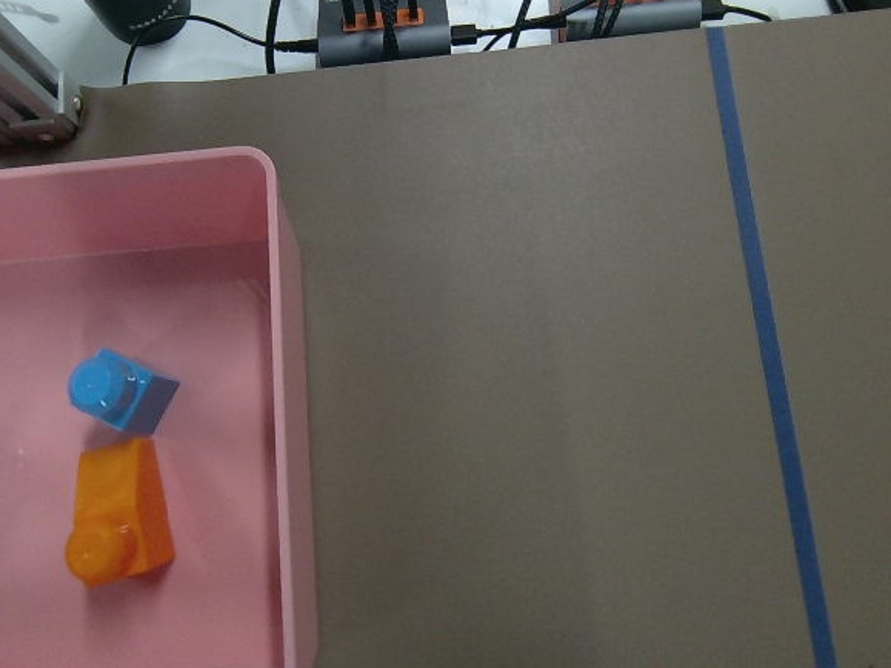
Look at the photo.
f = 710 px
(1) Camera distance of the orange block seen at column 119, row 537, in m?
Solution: It's roughly 0.320 m from the lens.
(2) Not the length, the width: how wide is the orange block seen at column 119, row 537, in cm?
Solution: It measures about 4.4 cm.
